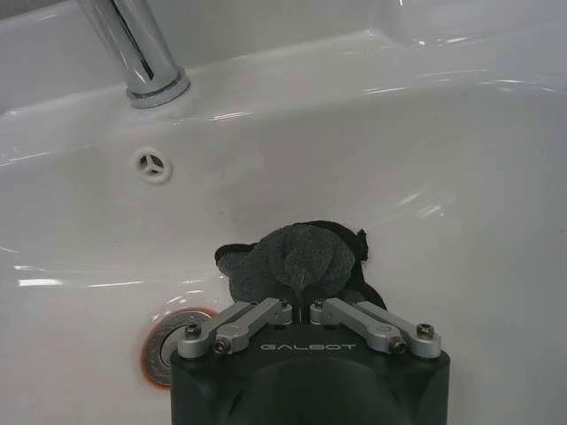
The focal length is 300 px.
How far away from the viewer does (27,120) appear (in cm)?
26.4

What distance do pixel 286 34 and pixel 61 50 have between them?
0.620ft

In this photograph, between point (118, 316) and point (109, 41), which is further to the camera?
point (118, 316)

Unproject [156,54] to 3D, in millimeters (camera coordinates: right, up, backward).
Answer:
(-93, 118, -225)

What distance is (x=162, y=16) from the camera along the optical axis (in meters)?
0.224

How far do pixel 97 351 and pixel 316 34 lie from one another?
1.100ft

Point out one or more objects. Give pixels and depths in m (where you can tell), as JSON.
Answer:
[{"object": "towel", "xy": [297, 257]}, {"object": "round drain", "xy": [164, 350]}, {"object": "chrome faucet", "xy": [134, 49], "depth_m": 0.219}]

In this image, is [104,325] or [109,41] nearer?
[109,41]

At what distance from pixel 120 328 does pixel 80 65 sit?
23.7cm

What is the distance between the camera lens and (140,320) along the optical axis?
27.6cm

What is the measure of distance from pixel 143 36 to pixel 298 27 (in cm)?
11.9

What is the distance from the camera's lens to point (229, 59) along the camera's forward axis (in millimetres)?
247

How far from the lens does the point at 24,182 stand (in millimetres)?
251

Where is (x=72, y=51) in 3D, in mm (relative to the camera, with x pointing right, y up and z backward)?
(-177, 136, -254)

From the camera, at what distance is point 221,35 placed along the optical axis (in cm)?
24.4

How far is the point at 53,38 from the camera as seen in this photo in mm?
248

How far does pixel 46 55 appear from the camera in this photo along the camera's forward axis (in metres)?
0.247
